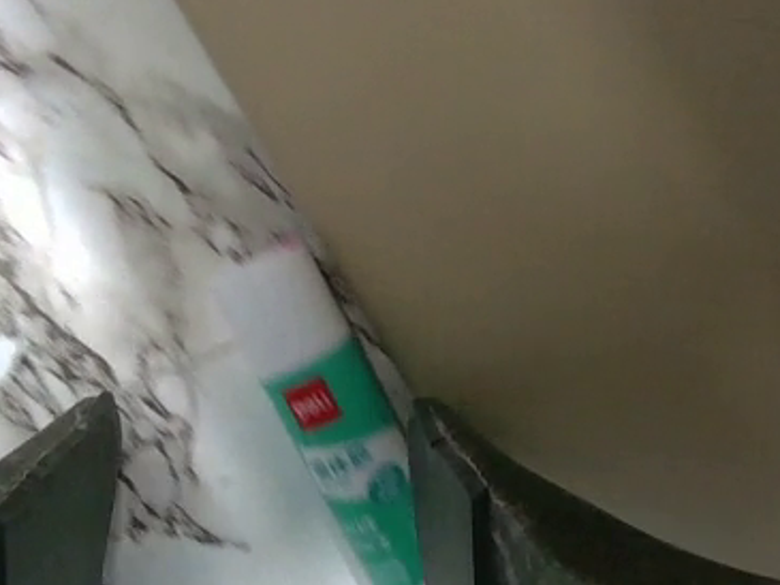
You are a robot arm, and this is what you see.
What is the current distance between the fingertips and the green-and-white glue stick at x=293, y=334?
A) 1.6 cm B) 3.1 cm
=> A
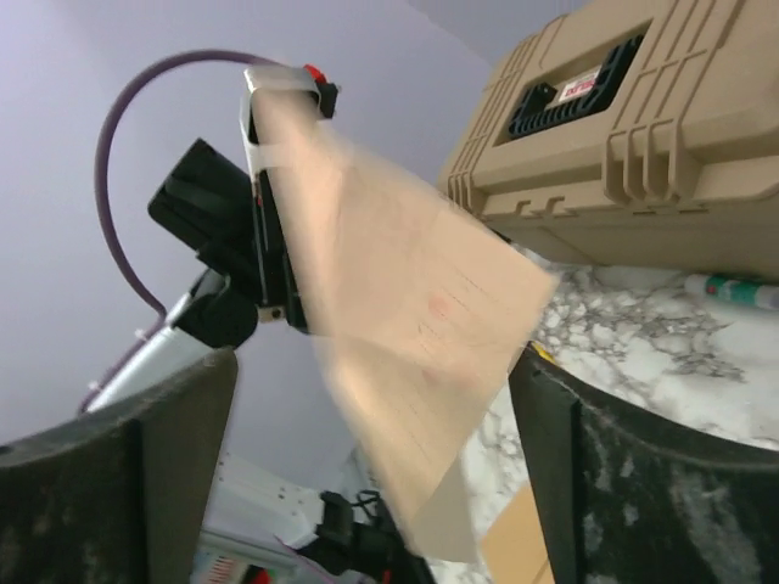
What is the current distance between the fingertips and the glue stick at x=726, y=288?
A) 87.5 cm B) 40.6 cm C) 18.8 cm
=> B
